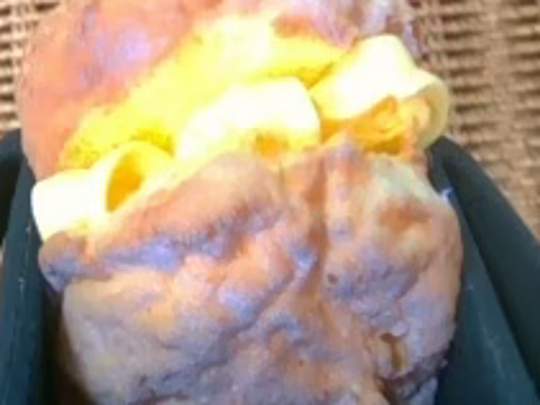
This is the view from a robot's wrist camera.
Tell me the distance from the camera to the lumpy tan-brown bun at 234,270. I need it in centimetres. ~8.4 centimetres
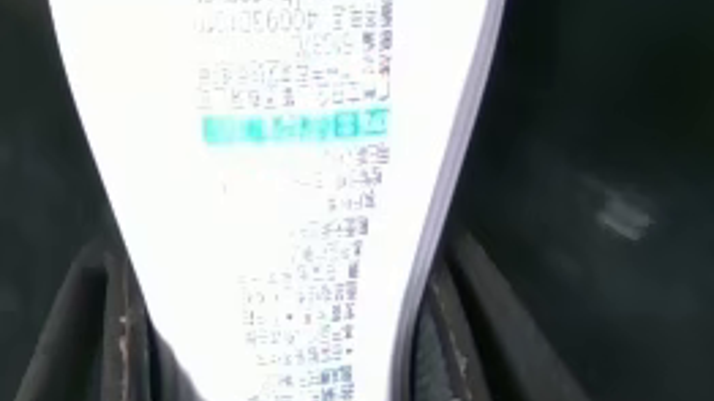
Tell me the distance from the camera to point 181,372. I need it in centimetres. ~10.2 centimetres
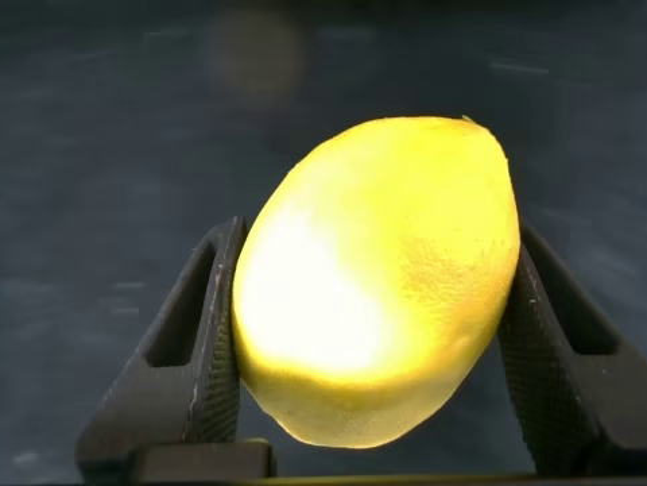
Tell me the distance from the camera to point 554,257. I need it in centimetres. ~10.2 centimetres
